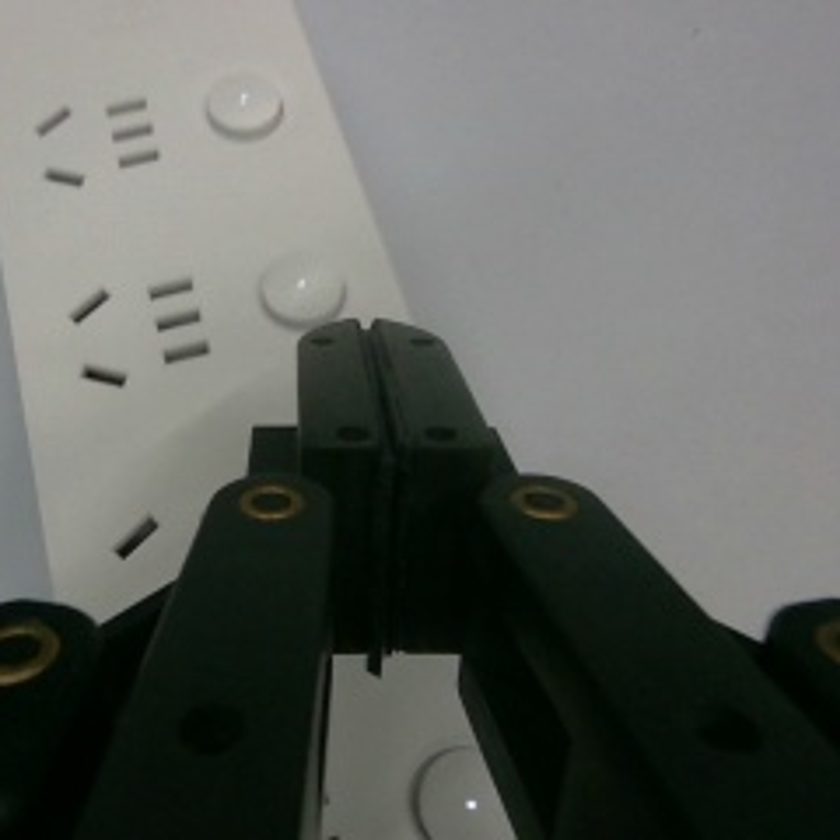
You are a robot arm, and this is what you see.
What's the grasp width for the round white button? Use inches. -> 0.6
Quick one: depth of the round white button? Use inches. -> 5.7
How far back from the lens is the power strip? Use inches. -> 5.3
